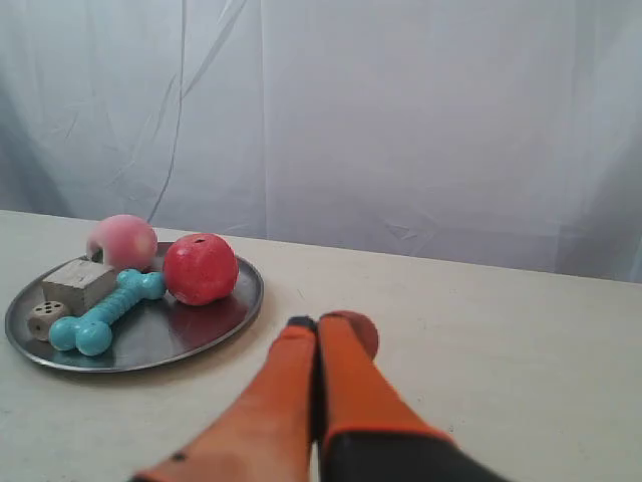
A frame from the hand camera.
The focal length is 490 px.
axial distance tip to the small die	0.311m
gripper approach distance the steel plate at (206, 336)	0.327m
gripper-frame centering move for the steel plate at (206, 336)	0.110m left / 0.213m down
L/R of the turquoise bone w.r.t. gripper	Left
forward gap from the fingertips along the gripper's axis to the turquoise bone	0.330m
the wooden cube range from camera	0.494m
